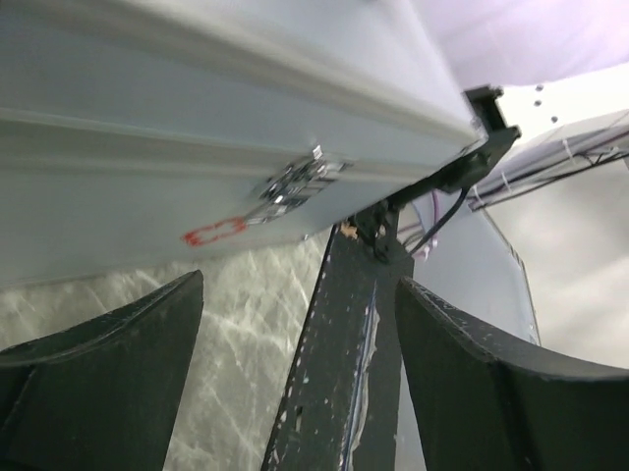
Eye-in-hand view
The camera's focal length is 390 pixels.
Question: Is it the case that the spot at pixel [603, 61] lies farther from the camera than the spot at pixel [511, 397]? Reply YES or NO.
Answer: YES

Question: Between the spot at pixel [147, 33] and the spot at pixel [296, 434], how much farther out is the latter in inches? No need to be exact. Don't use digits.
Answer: Seven inches

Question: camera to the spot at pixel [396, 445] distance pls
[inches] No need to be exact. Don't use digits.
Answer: Twelve inches

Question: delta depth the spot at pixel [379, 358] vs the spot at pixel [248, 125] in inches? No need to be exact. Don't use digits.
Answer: Nine inches

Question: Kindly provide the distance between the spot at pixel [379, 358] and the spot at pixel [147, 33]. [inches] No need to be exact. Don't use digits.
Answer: Twelve inches

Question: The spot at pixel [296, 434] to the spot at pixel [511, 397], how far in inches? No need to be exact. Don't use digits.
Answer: Eight inches

